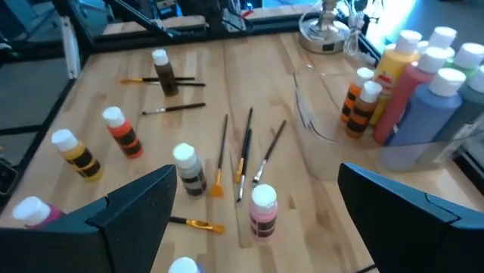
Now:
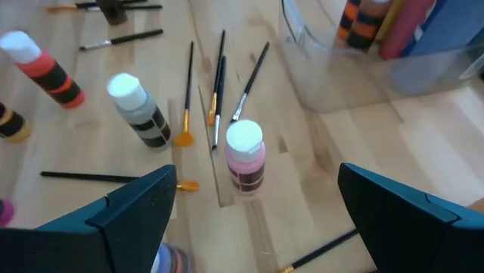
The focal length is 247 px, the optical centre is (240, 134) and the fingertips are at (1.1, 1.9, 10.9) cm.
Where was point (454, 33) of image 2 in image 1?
[419, 131]
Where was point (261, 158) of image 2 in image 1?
[274, 212]
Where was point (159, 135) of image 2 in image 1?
[199, 187]
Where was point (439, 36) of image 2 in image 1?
[410, 132]
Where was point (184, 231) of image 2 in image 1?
[211, 265]
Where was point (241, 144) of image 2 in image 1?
[260, 200]
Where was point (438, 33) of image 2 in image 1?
[408, 131]
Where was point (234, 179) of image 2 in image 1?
[252, 226]
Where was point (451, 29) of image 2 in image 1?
[417, 129]
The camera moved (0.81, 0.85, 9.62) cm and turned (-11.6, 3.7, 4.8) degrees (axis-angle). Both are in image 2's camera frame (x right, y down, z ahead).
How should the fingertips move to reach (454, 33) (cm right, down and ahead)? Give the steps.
Same point in image 1: (419, 131)
Lens distortion: small
Corrected for the turn = (419, 131) rotated by (11.6, -3.7, -4.8) degrees = (397, 67)
Parallax in x = 397 - 454 = -57 px
Pixels from centre = 397 - 240 = 157 px
Depth = (focal length × move right - pixels from centre × move ahead) / parallax = (247 × 0.81 - 157 × 9.62) / (-57) = (200.07 - 1510.34) / (-57) = -1310.27 / (-57) = 23.0 cm
Right of the camera ≈ 20.2 cm
Down from the camera ≈ -9.5 cm
From the fingertips = (right, down, depth) - fingertips = (20.2, -9.5, 23.0) - (1.1, 1.9, 10.9) = (19.1, -11.4, 12.1) cm
Between the fingers? no
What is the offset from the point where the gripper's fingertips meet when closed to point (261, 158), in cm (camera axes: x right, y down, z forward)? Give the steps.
Same point in image 1: (274, 212)
Lens distortion: small
Corrected for the turn = (274, 212) rotated by (11.6, -3.7, -4.8) degrees = (261, 157)
Parallax in y = 157 - 158 = -1 px, too small to triangulate
Estimated depth ≈ 19.1 cm
Right of the camera = (x - centre x) × depth / focal length = (261 - 240) × 19.1 / 247 = 1.6 cm
Down from the camera = (y - centre y) × depth / focal length = (158 - 134) × 19.1 / 247 = 1.9 cm
From the fingertips = (right, down, depth) - fingertips = (1.6, 1.9, 19.1) - (1.1, 1.9, 10.9) = (0.5, 0.0, 8.2) cm
Between the fingers? no
